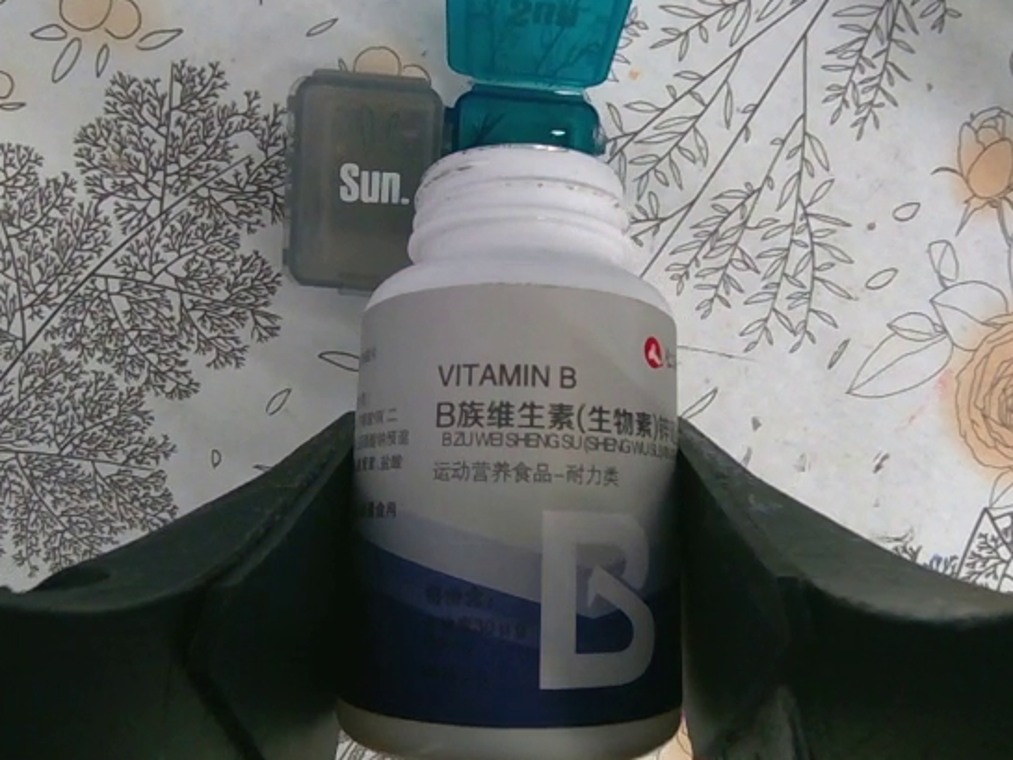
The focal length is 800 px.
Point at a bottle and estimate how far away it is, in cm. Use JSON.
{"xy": [513, 656], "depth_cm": 9.6}
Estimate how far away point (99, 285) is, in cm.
17.0
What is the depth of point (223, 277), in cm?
17.1
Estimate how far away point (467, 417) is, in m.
0.103
